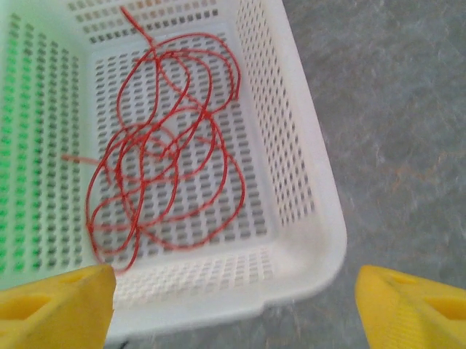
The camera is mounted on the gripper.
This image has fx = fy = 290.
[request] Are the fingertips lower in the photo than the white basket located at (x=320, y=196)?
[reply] Yes.
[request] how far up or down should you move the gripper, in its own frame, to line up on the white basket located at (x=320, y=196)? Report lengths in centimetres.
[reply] It's 2.6 centimetres down in the gripper's frame.
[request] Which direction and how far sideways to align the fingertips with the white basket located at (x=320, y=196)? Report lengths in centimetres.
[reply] 5.6 centimetres to the right or so.
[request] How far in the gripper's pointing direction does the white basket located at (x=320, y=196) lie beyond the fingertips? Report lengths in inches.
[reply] Estimated 3.8 inches.
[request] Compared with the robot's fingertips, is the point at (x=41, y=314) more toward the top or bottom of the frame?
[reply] The point at (x=41, y=314) is closer to the bottom edge than the robot's fingertips.
